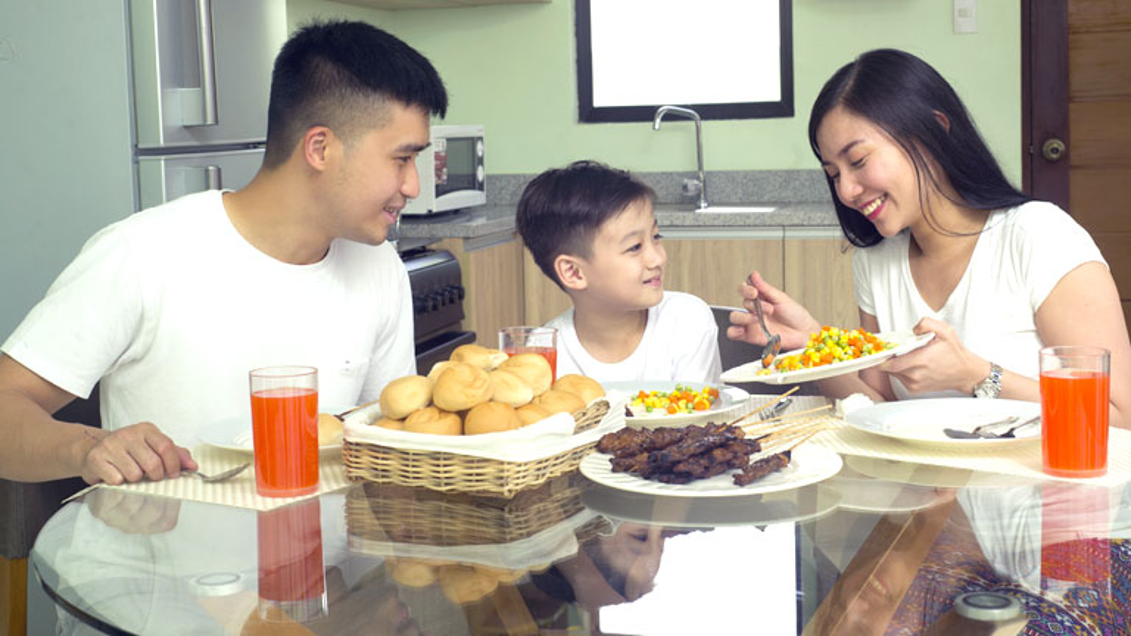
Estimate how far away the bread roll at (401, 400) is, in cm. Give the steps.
Opposite edges: (379, 410), (432, 381)
Physical size ≈ 6.4 cm
Apparent size = sqrt((432 - 379)^2 + (410 - 381)^2) = 60 px
Focal length ≈ 1200 px
Distance = focal length * physical size / apparent size = 1200 * 6.4 / 60 = 128.0 cm
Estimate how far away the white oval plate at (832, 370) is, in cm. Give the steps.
Opposite edges: (721, 379), (932, 340)
Physical size ≈ 26.9 cm
Apparent size = sqrt((932 - 721)^2 + (379 - 340)^2) = 215 px
Distance = focal length * physical size / apparent size = 1200 * 26.9 / 215 = 150.1 cm
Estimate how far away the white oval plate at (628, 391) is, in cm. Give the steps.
Opposite edges: (608, 393), (749, 394)
Physical size ≈ 19.1 cm
Apparent size = sqrt((749 - 608)^2 + (394 - 393)^2) = 141 px
Distance = focal length * physical size / apparent size = 1200 * 19.1 / 141 = 162.6 cm
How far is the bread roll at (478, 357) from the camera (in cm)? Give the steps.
Opposite edges: (453, 350), (502, 362)
Physical size ≈ 6.2 cm
Apparent size = sqrt((502 - 453)^2 + (362 - 350)^2) = 50 px
Distance = focal length * physical size / apparent size = 1200 * 6.2 / 50 = 148.8 cm
